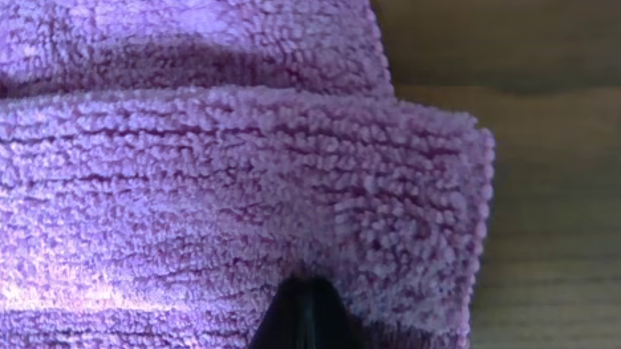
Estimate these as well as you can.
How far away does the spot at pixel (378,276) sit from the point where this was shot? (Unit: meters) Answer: 0.09 meters
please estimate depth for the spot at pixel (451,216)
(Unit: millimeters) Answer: 82 millimeters
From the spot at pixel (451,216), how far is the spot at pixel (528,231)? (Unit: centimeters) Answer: 2 centimeters
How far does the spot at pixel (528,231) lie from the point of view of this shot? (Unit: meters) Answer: 0.09 meters
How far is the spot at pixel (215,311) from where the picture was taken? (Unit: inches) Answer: 4 inches
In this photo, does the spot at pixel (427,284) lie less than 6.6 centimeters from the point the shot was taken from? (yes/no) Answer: No
